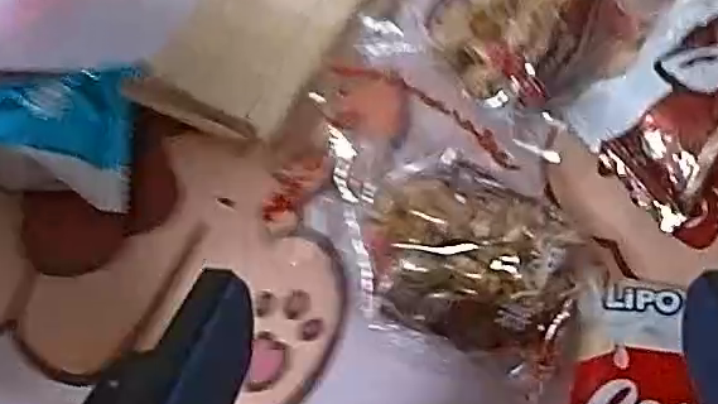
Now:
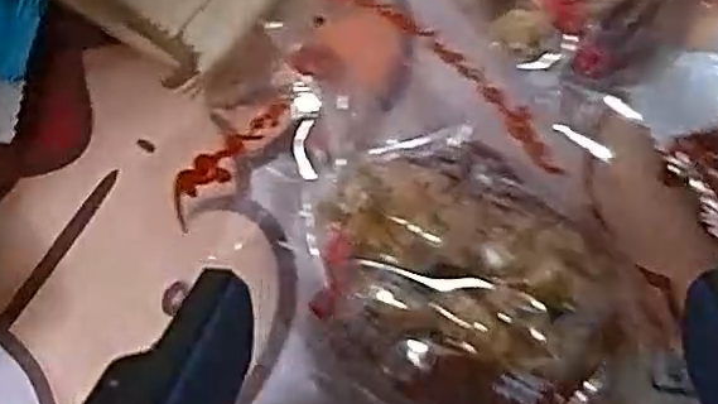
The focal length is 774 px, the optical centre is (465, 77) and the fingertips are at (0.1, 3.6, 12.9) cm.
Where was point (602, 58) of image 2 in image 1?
[539, 91]
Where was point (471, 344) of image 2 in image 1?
[474, 289]
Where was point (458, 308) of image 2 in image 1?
[461, 265]
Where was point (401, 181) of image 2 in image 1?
[413, 190]
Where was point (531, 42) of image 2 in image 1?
[488, 87]
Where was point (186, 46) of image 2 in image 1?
[248, 123]
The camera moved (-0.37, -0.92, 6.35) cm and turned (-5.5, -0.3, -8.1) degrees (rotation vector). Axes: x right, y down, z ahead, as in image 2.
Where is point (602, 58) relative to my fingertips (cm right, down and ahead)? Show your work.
In image 1: (539, 91)
Lens distortion: small
Corrected for the turn = (539, 91) rotated by (5.5, 0.3, 8.1) degrees = (546, 27)
Parallax in x = 546 - 602 = -56 px
Pixels from centre = 546 - 465 = 81 px
Depth = (focal length · move right - pixels from centre · move ahead) / parallax = (774 · (-0.37) - 81 · 6.35) / (-56) = (-286.38 - 514.35) / (-56) = -800.73 / (-56) = 14.3 cm
Right of the camera = (x - centre x) · depth / focal length = (602 - 465) · 14.3 / 774 = 2.5 cm
Down from the camera = (y - centre y) · depth / focal length = (58 - 77) · 14.3 / 774 = -0.4 cm
Offset = (right, down, depth) - fingertips = (2.5, -0.4, 14.3) - (0.1, 3.6, 12.9) = (2.4, -4.0, 1.4) cm
Would closing now pinch that exact spot? no
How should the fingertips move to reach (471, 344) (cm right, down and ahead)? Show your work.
In image 1: (474, 289)
Lens distortion: small
Corrected for the turn = (474, 289) rotated by (5.5, 0.3, 8.1) degrees = (454, 211)
Parallax in y = 211 - 344 = -133 px
Pixels from centre = 211 - 77 = 134 px
Depth = (focal length · move down - pixels from centre · move ahead) / parallax = (774 · (-0.92) - 134 · 6.35) / (-133) = (-712.08 - 850.9) / (-133) = -1562.98 / (-133) = 11.8 cm
Right of the camera ≈ 0.1 cm
Down from the camera ≈ 4.2 cm
Offset = (right, down, depth) - fingertips = (0.1, 4.2, 11.8) - (0.1, 3.6, 12.9) = (0.0, 0.6, -1.1) cm
Would closing now pinch that exact spot? yes
